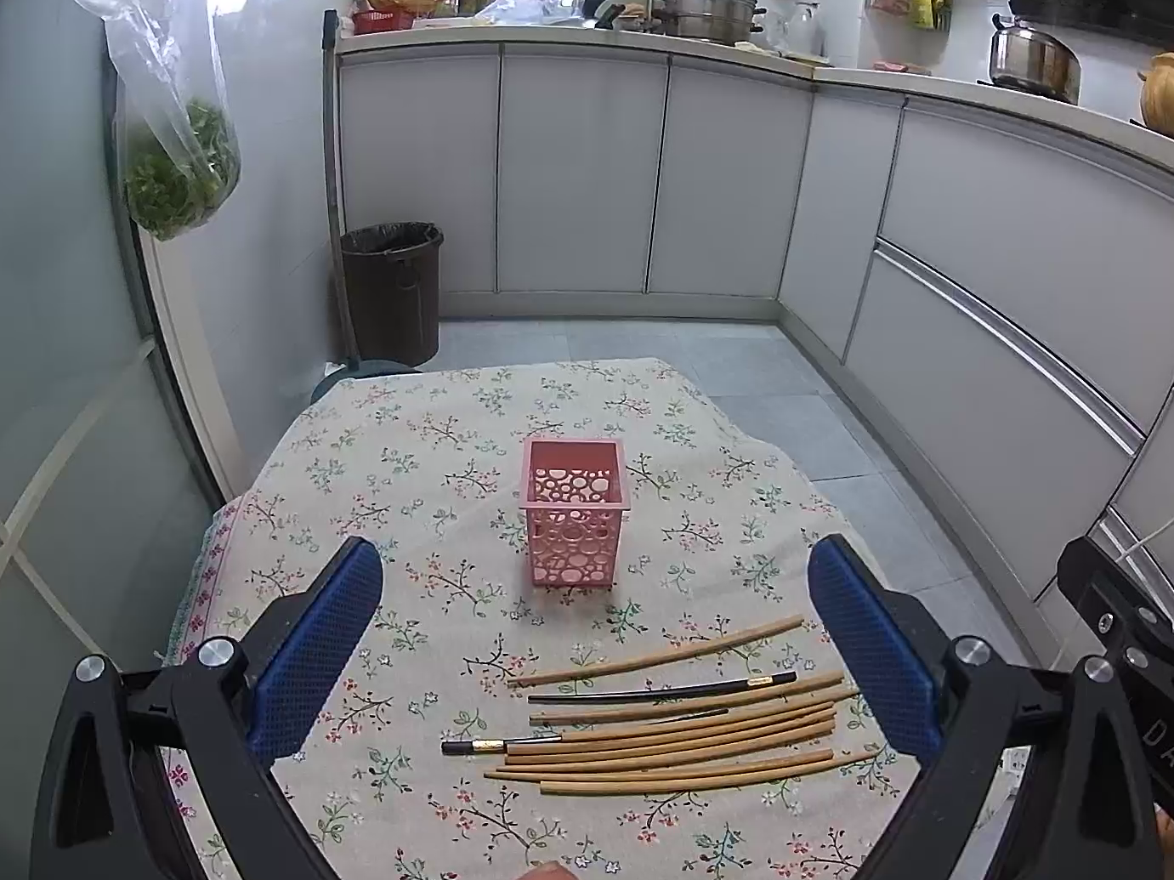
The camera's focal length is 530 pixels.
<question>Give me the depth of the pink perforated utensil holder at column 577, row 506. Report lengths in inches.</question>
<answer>14 in</answer>
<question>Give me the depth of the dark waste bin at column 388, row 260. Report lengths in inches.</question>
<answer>40 in</answer>
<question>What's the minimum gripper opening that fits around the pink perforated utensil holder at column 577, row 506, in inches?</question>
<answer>3 in</answer>
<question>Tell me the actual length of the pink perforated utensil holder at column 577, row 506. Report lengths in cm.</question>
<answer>12 cm</answer>
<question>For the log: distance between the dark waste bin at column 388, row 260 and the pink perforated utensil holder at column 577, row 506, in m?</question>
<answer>0.85 m</answer>
